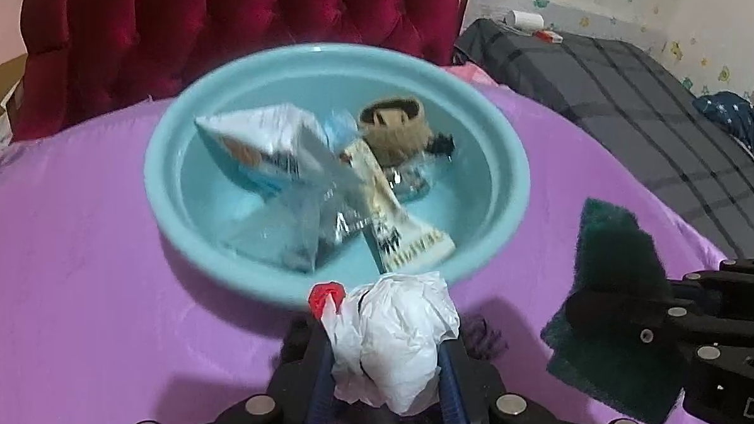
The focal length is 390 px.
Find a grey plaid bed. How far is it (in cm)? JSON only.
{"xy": [673, 149], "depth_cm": 96.9}
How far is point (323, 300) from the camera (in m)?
0.111
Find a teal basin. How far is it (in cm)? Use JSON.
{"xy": [509, 200], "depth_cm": 23.3}
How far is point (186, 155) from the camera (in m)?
0.253
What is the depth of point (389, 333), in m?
0.101
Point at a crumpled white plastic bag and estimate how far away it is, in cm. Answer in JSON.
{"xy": [399, 344], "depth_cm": 10.0}
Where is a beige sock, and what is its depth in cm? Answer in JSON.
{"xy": [396, 127], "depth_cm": 30.9}
